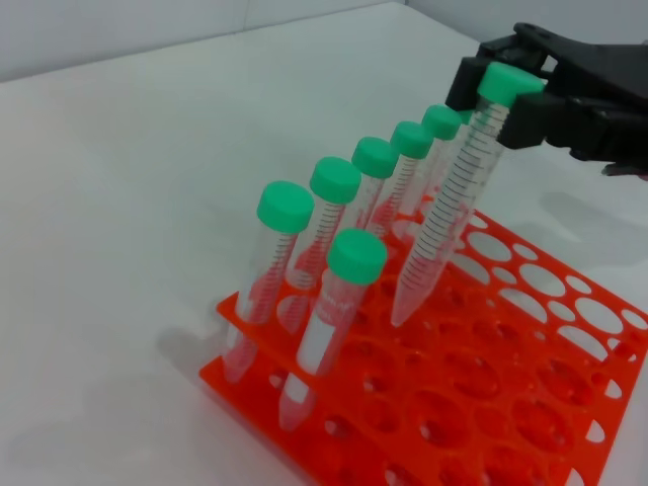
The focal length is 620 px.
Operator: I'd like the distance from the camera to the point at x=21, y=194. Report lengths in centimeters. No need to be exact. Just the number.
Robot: 36
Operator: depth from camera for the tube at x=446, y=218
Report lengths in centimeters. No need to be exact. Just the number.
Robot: 28
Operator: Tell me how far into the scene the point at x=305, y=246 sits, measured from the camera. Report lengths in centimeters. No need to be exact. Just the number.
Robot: 28
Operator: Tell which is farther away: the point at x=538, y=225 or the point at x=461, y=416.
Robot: point at x=538, y=225
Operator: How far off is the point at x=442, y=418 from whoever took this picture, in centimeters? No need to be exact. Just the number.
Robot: 28
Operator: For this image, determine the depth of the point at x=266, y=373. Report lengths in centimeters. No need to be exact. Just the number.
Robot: 30
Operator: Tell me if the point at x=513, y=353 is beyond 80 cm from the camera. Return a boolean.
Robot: False
